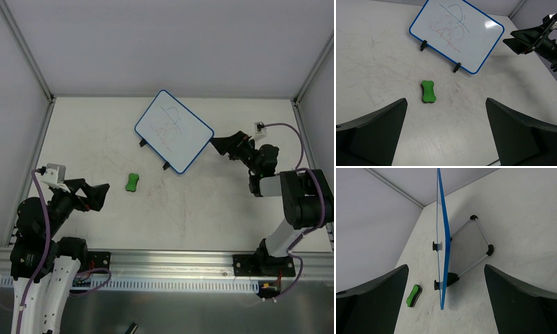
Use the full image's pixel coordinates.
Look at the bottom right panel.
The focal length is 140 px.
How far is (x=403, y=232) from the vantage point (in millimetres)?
851

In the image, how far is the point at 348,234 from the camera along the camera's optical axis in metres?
0.694

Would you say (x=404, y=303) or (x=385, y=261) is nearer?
(x=404, y=303)

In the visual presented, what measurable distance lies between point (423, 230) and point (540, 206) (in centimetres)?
52.0

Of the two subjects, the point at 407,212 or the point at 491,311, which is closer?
the point at 491,311

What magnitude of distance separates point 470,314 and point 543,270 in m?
0.153

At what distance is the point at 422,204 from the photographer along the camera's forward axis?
0.879 metres

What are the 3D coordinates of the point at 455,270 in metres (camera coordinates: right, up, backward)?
(0.023, -0.045, -0.354)

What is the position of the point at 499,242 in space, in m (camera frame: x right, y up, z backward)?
(0.111, 0.022, -0.283)

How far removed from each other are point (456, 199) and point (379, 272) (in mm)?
603

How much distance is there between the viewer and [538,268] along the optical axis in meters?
0.208

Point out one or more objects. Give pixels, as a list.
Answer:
- thin wire stand (490, 250)

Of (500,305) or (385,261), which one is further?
(385,261)

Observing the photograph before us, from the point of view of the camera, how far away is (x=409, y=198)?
0.842m

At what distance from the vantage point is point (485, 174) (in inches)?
18.69

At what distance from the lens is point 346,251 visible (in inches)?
27.40

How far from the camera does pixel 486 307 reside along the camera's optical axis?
9.69 inches

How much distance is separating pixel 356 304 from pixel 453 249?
349 mm
